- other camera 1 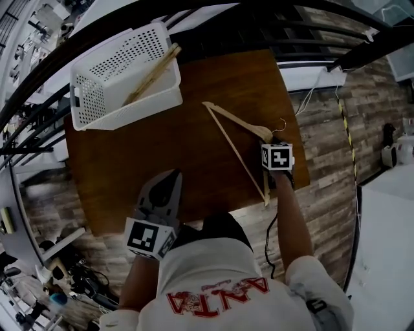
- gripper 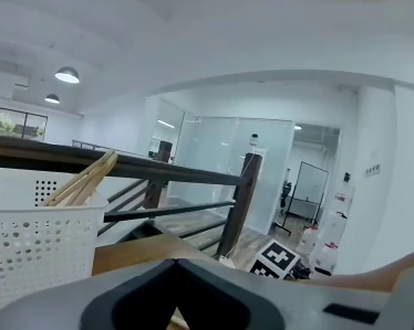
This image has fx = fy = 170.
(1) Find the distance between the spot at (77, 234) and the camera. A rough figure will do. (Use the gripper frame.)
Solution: 0.2 m
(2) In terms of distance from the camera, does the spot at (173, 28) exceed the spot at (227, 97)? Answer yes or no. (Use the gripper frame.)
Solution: No
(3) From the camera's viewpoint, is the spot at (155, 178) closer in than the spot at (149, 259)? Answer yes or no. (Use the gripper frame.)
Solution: No
